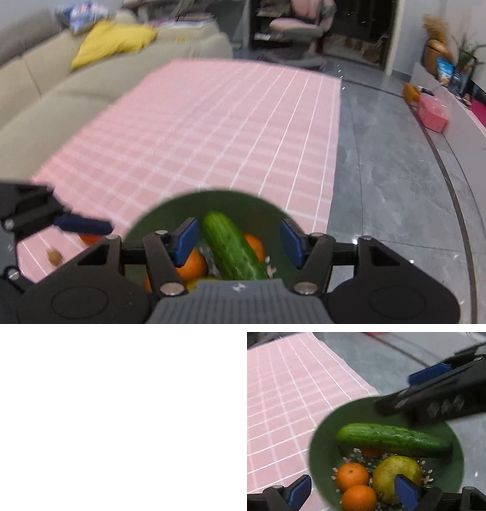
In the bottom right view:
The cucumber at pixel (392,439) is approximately 3 centimeters in width.
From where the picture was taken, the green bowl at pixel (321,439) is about 24 centimeters away.
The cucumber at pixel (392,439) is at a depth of 23 centimeters.
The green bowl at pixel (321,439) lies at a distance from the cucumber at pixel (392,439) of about 9 centimeters.
